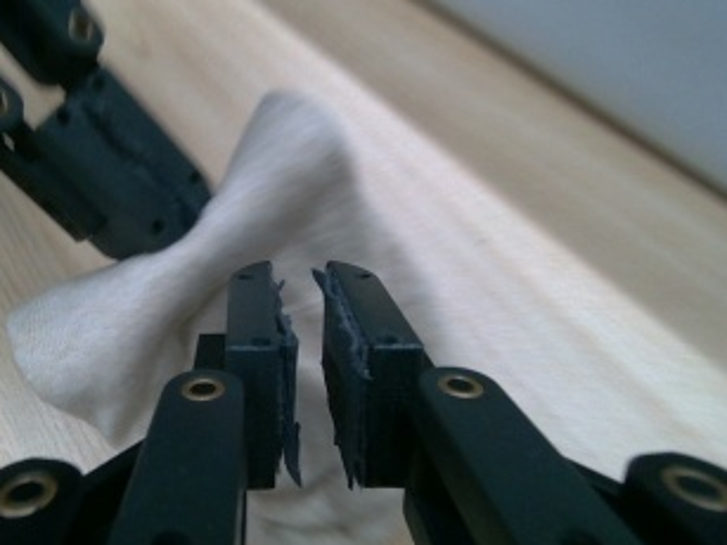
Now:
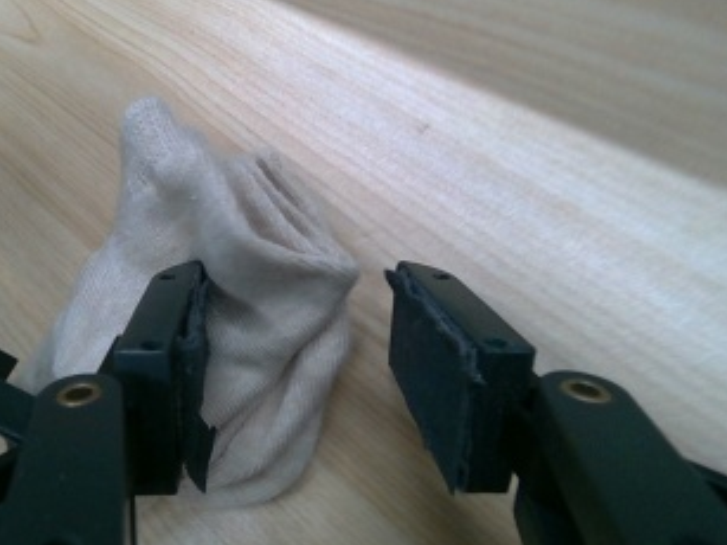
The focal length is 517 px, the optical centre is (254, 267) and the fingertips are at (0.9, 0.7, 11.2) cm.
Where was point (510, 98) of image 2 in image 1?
[558, 237]
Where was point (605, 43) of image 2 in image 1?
[636, 217]
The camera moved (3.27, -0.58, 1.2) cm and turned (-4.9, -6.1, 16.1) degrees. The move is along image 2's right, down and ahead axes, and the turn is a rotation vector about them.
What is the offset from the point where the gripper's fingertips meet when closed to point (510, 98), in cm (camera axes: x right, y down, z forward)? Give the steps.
In image 1: (558, 237)
Lens distortion: small
Corrected for the turn = (558, 237) rotated by (4.9, 6.1, -16.1) degrees = (613, 90)
Shift in x = 613 − 510 = 103 px
Pixels from centre = 613 − 254 = 359 px
Depth = (focal length × move right − pixels from centre × move ahead) / shift = (517 × 3.27 − 359 × 1.2) / 103 = (1690.59 − 430.8) / 103 = 1259.79 / 103 = 12.2 cm
Right of the camera = (x − centre x) × depth / focal length = (510 − 254) × 12.2 / 517 = 6.0 cm
Down from the camera = (y − centre y) × depth / focal length = (98 − 267) × 12.2 / 517 = -4.0 cm
Offset = (right, down, depth) − fingertips = (6.0, -4.0, 12.2) − (0.9, 0.7, 11.2) = (5.1, -4.7, 1.0) cm
Would the fingertips close on that exact spot? no
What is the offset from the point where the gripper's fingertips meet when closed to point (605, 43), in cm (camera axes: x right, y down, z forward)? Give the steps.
In image 1: (636, 217)
Lens distortion: small
Corrected for the turn = (636, 217) rotated by (4.9, 6.1, -16.1) degrees = (698, 41)
Shift in x = 698 − 605 = 93 px
Pixels from centre = 698 − 254 = 444 px
Depth = (focal length × move right − pixels from centre × move ahead) / shift = (517 × 3.27 − 444 × 1.2) / 93 = (1690.59 − 532.8) / 93 = 1157.79 / 93 = 12.4 cm
Right of the camera = (x − centre x) × depth / focal length = (605 − 254) × 12.4 / 517 = 8.4 cm
Down from the camera = (y − centre y) × depth / focal length = (43 − 267) × 12.4 / 517 = -5.4 cm
Offset = (right, down, depth) − fingertips = (8.4, -5.4, 12.4) − (0.9, 0.7, 11.2) = (7.5, -6.1, 1.2) cm
Would the fingertips close on that exact spot? no
